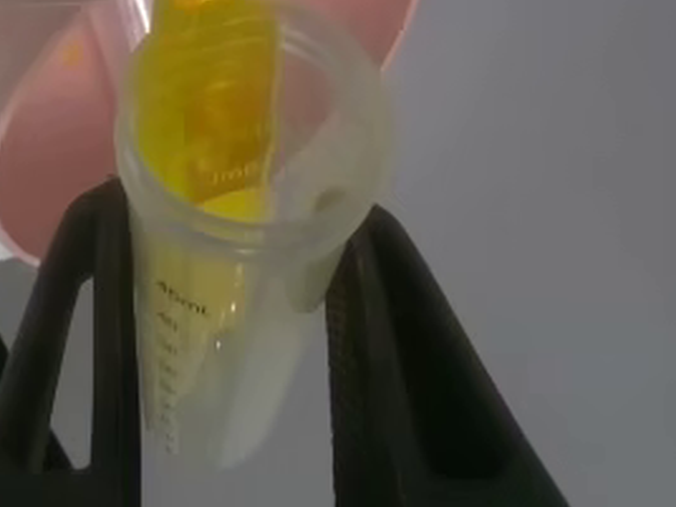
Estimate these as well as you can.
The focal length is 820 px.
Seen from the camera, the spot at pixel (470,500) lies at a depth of 0.079m.
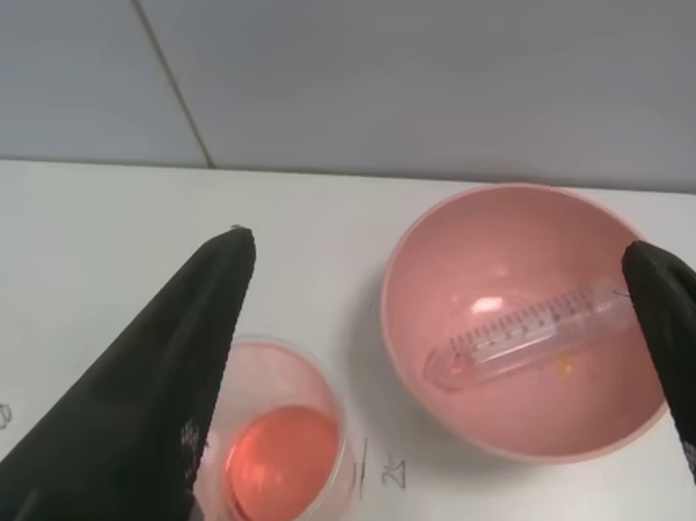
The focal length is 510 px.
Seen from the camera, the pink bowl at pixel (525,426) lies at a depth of 0.271m.
